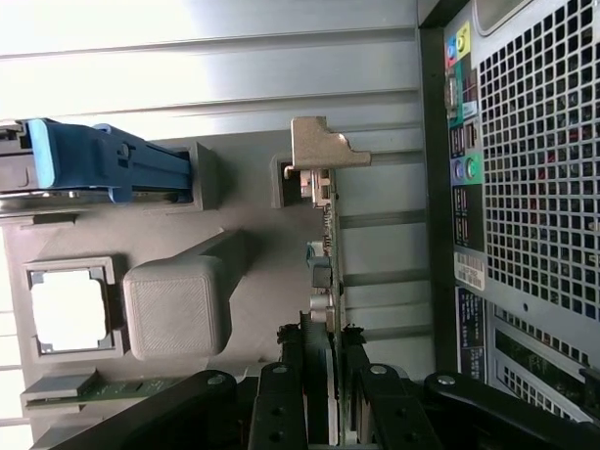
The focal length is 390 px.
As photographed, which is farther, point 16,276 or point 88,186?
point 16,276

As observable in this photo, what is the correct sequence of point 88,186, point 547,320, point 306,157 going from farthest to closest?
point 547,320 > point 306,157 > point 88,186

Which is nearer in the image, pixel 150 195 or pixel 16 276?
pixel 150 195

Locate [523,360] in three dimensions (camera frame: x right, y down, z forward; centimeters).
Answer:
(12.3, 7.5, 21.0)

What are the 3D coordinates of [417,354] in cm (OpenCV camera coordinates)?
(8.2, 9.0, 26.6)

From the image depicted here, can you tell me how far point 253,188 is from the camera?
249mm

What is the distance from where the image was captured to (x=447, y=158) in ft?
0.782

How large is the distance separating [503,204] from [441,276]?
73mm

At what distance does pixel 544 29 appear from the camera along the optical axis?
0.486 feet

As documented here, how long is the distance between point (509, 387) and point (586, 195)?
0.474 ft

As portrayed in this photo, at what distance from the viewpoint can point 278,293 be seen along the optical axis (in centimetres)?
25.4

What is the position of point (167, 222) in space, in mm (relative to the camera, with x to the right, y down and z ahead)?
(-86, -2, 249)

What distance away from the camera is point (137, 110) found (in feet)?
0.825

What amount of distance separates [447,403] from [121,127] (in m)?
0.246

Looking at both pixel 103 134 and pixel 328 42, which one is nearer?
pixel 103 134

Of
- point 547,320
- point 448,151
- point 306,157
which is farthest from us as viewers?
point 448,151

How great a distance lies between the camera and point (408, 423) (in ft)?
0.252

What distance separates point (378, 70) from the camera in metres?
0.249

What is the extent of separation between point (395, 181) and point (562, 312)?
0.426ft

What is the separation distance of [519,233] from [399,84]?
0.126 metres

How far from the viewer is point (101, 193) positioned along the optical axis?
0.388ft

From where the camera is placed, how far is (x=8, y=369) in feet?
0.864

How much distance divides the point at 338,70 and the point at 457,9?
2.97 inches
